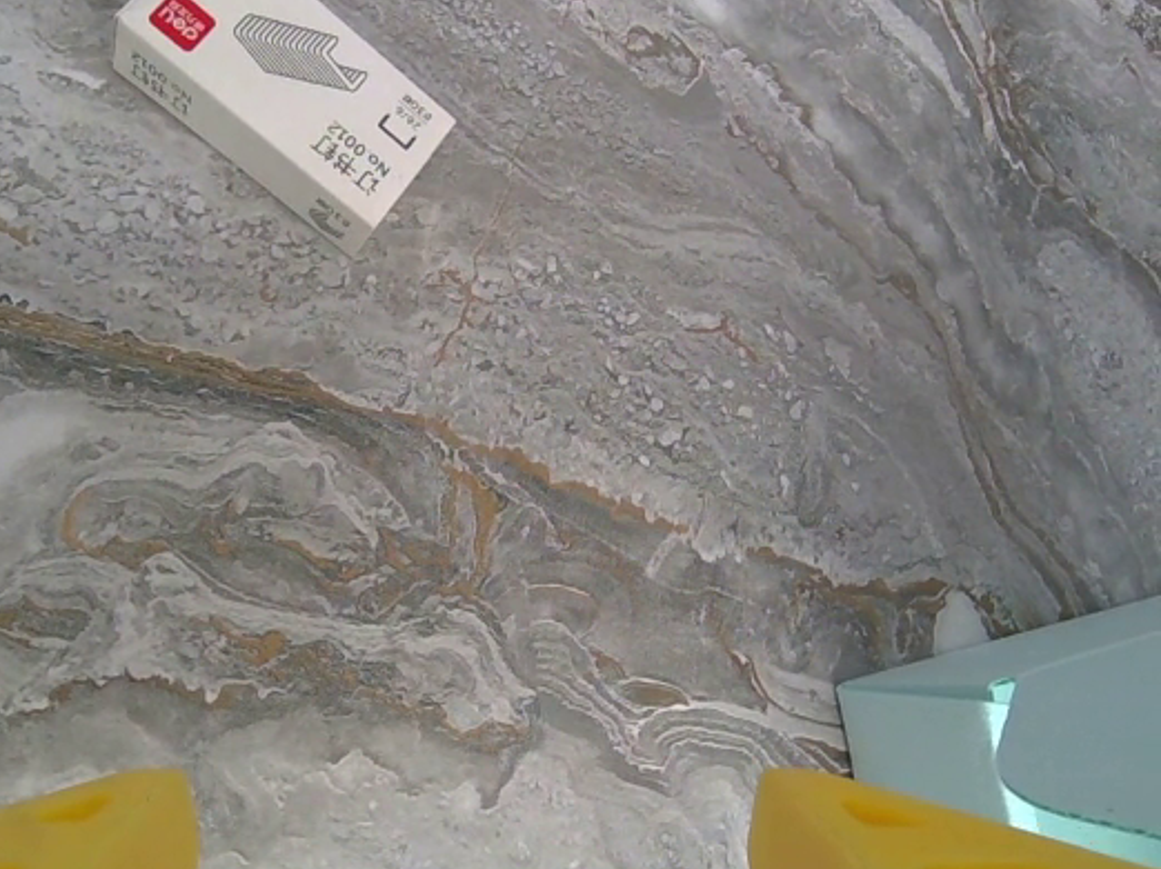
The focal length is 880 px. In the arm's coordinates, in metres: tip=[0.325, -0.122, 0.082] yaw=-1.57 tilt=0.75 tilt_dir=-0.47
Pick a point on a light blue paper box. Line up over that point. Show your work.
Light blue paper box: pixel (1035, 772)
Going straight down, the gripper lands at: (321, 759)
Offset right in the picture ≈ 0.134 m
Offset up in the picture ≈ -0.004 m
Picture right, in the arm's axes = (cos(yaw), sin(yaw)) = (cos(-1.57), sin(-1.57)) = (0.001, -1.000)
Picture up, in the arm's axes = (-sin(yaw), cos(yaw)) = (1.000, 0.001)
Move = offset right · picture right + offset up · picture up = 0.134 · (0.001, -1.000) + (-0.004) · (1.000, 0.001) = (-0.004, -0.134) m
Goal = tip + move = (0.325, -0.122) + (-0.004, -0.134) = (0.321, -0.256) m
Distance to move = √((-0.004)² + (-0.134)²) = 0.134 m
Lined up to begin with (within 0.02 m)? 0.134 ≥ 0.02, so no
